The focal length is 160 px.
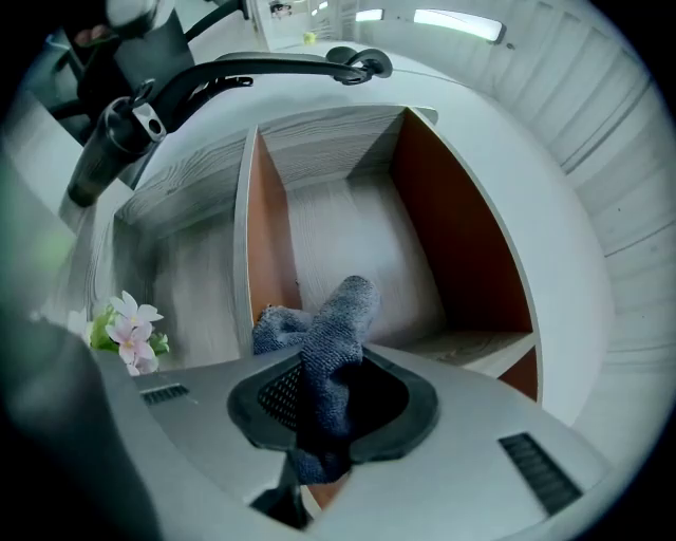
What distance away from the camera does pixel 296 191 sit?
273mm

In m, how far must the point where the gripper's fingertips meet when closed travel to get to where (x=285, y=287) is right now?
0.086

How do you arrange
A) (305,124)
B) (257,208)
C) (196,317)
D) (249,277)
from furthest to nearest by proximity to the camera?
(196,317) > (305,124) > (257,208) > (249,277)

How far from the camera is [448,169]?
0.141 m

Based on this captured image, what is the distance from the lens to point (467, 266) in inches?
6.02

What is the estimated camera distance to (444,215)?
0.172 metres

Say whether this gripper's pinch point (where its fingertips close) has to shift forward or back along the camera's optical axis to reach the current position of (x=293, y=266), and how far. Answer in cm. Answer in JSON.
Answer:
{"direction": "forward", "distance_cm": 11.7}

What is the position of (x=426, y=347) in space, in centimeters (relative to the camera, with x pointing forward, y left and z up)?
(16.1, -10.2, -9.4)

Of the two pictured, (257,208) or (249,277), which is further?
(257,208)

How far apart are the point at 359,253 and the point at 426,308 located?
0.128 meters

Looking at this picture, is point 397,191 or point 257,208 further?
point 397,191

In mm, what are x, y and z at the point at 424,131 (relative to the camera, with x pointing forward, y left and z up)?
(151, -108, 171)

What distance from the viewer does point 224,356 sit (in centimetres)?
19.3

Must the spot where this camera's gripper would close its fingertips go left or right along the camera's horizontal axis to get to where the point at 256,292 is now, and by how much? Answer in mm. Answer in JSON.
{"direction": "left", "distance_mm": 50}

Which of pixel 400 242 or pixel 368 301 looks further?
pixel 400 242

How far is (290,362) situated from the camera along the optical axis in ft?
0.243

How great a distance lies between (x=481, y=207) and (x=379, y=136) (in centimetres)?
18.5

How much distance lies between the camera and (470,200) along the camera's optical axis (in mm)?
127

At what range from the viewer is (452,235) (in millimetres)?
166

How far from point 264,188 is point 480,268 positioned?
0.246 metres

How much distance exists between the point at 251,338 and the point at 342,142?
27.0 centimetres

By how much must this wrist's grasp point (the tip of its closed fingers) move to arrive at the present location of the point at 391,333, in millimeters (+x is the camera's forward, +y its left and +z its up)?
(97, -79, -39)

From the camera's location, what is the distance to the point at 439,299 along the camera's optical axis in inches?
8.42

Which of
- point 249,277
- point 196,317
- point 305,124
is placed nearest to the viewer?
point 249,277

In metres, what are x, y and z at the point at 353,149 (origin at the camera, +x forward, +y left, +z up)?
(0.222, -0.023, 0.188)

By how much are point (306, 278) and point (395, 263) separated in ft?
0.439

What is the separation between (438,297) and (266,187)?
0.906 feet
